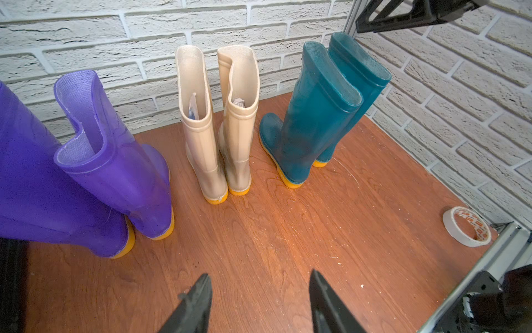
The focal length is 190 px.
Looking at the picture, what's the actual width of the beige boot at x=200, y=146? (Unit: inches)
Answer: 1.4
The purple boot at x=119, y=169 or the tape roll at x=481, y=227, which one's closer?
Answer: purple boot
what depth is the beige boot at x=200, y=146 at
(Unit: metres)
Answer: 0.262
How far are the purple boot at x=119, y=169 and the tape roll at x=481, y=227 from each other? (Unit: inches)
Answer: 30.4
